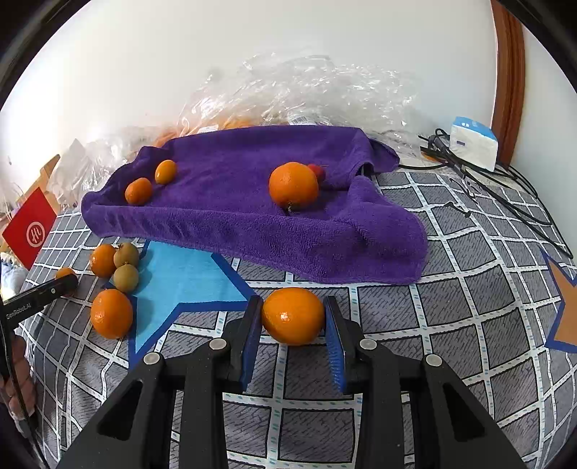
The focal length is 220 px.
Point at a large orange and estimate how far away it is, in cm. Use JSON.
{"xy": [293, 186], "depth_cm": 17.2}
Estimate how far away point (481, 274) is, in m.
0.123
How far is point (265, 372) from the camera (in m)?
0.108
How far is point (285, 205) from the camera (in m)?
0.182
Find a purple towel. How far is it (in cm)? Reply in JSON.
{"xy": [193, 219], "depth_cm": 15.8}
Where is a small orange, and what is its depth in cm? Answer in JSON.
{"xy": [293, 313], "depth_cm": 9.7}
